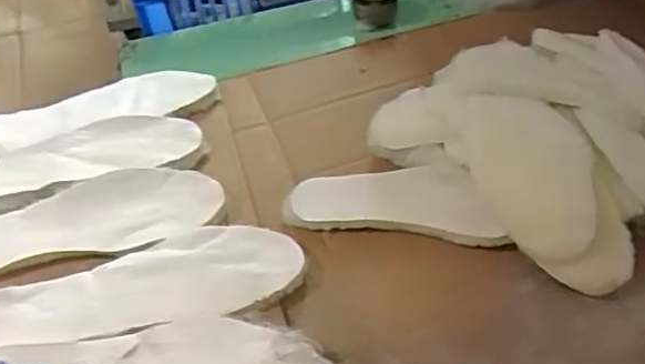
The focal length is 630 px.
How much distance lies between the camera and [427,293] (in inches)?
21.89

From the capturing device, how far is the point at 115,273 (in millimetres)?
581

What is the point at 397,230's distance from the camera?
605mm

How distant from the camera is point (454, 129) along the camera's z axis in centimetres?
61.8

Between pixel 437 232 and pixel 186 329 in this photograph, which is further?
pixel 437 232

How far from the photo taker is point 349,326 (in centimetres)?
54.1

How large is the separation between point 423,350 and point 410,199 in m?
0.154

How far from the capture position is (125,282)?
1.876ft

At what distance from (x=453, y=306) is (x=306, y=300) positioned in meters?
0.130

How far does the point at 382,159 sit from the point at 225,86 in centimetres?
25.0

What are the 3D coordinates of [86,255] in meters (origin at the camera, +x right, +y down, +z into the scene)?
(-0.218, 0.068, 0.606)

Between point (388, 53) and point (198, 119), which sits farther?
point (388, 53)

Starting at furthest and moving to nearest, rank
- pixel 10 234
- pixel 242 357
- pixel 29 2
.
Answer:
pixel 29 2
pixel 10 234
pixel 242 357

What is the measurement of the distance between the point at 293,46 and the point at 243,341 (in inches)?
21.54

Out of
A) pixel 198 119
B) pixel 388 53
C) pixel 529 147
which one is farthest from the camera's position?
pixel 388 53

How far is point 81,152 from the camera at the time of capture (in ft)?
2.277

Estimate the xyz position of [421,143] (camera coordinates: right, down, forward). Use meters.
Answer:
(0.101, -0.039, 0.635)

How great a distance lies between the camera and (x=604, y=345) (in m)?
0.502

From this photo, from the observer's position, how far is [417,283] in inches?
22.19

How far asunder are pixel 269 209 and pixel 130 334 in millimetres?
179

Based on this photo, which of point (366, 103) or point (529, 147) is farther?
point (366, 103)

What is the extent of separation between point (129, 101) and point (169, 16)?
214 millimetres

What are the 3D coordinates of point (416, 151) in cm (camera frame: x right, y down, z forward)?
(9.6, -3.1, 63.6)
